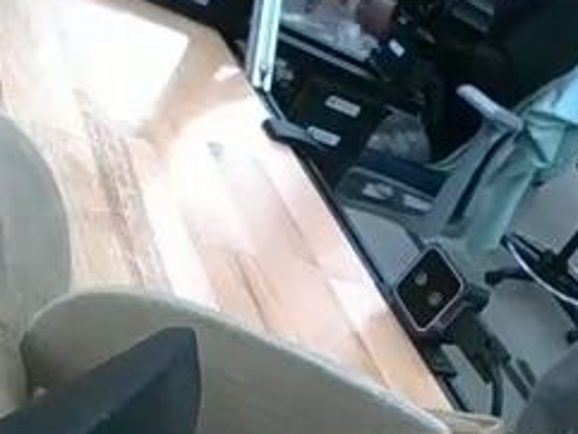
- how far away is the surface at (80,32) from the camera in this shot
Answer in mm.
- 597 millimeters
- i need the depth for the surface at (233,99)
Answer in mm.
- 660 millimeters
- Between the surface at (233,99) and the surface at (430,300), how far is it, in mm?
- 272 millimeters
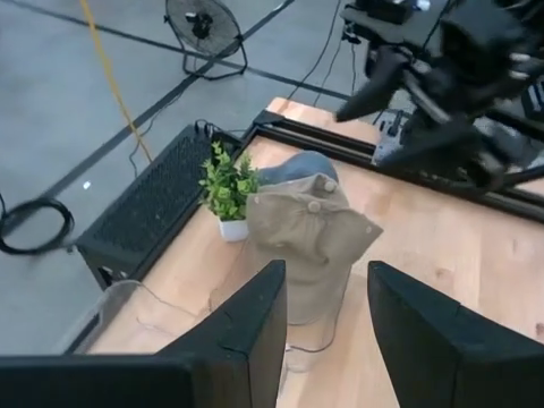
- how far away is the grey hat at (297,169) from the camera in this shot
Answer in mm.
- 727 millimeters
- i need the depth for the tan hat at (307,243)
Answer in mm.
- 469 millimeters
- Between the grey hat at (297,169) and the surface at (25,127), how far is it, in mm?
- 2150 millimeters
